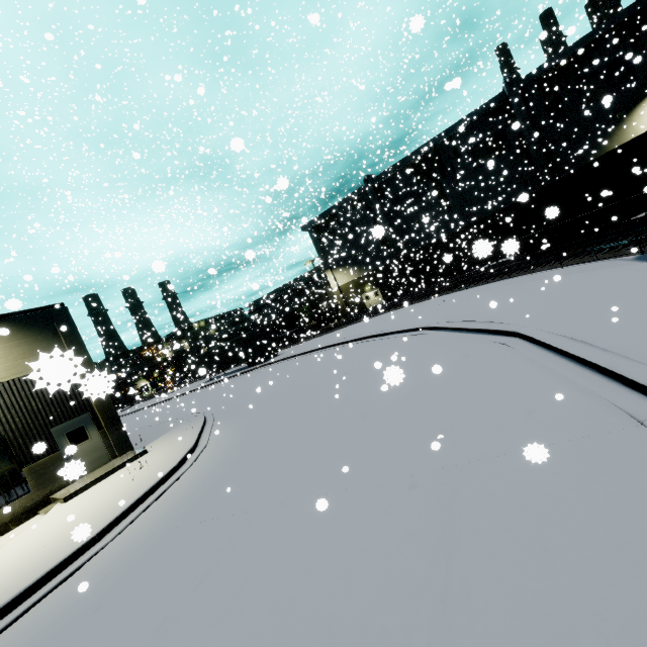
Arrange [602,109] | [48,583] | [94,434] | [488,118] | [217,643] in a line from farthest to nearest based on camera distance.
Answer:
[488,118]
[602,109]
[94,434]
[48,583]
[217,643]

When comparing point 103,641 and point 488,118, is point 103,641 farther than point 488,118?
No

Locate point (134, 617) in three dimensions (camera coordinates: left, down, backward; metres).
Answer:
(2.76, 4.31, -4.74)

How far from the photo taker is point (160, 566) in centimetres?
575

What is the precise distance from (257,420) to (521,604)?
1115 centimetres

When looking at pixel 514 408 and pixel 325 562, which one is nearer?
pixel 325 562

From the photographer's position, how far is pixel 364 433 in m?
7.55

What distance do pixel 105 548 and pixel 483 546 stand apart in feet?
27.2

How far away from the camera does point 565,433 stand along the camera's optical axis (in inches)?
184

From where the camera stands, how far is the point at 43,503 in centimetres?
1290

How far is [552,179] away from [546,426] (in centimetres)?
3645

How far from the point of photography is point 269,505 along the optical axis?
6176 mm

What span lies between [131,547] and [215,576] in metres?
3.40

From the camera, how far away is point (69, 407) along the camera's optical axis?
14383 mm

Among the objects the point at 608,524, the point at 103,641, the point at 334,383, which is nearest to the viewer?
the point at 608,524

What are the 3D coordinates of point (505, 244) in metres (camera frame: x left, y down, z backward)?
(-1.22, -0.53, -2.16)

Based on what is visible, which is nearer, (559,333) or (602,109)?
(559,333)

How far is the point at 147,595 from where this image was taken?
16.7 ft

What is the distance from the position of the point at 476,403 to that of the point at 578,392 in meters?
1.72

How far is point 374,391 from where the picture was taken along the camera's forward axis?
10180 millimetres

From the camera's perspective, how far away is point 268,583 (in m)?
4.26

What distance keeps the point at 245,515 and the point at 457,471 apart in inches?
160

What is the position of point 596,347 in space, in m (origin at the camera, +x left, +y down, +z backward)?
(-5.21, 0.45, -6.16)
